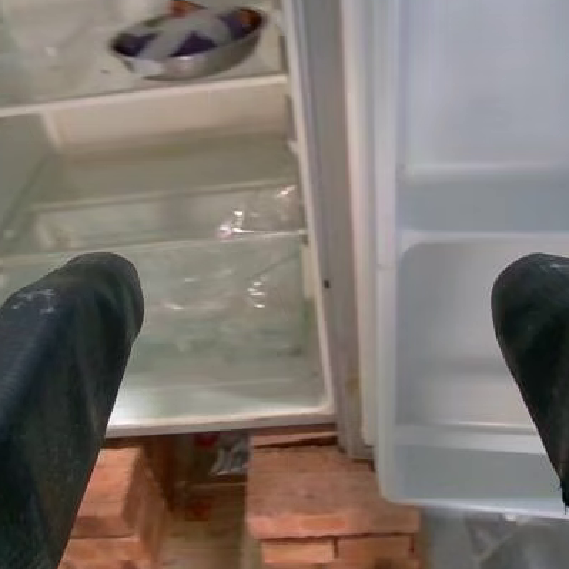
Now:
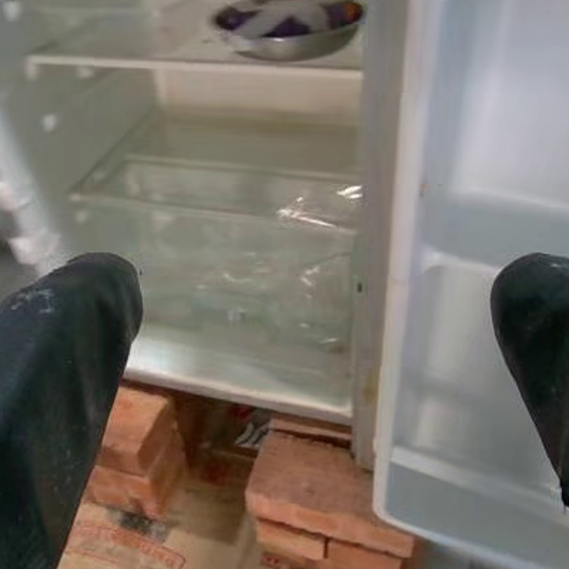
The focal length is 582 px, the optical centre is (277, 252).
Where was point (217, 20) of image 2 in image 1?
[115, 49]
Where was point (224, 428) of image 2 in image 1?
[196, 461]
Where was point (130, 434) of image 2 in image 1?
[109, 495]
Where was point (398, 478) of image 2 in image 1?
[404, 457]
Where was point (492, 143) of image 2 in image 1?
[440, 117]
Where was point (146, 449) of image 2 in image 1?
[128, 506]
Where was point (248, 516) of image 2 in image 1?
[248, 542]
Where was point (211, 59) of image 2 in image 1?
[120, 88]
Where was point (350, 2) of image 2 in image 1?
[243, 9]
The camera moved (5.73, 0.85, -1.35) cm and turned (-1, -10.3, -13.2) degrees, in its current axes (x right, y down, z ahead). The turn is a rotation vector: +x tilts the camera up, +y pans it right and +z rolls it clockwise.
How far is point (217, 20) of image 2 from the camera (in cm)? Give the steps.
Match in image 1: (115, 49)
Lens distortion: small
With the camera's turn undone = (115, 49) rotated by (1, 10.3, 13.2) degrees = (272, 24)
Shift in x = 272 - 217 = 55 px
Pixels from centre = 272 - 277 = -5 px
Depth = (focal length * move right - pixels from centre * move ahead) / shift = (582 * 5.73 - (-5) * (-1.35)) / 55 = (3334.86 - 6.75) / 55 = 3328.11 / 55 = 60.5 cm
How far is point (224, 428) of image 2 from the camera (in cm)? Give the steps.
Match in image 1: (196, 461)
Lens distortion: small
With the camera's turn undone = (196, 461) rotated by (1, 10.3, 13.2) degrees = (257, 435)
Shift in x = 257 - 224 = 33 px
Pixels from centre = 257 - 277 = -20 px
Depth = (focal length * move right - pixels from centre * move ahead) / shift = (582 * 5.73 - (-20) * (-1.35)) / 33 = (3334.86 - 27) / 33 = 3307.86 / 33 = 100.2 cm
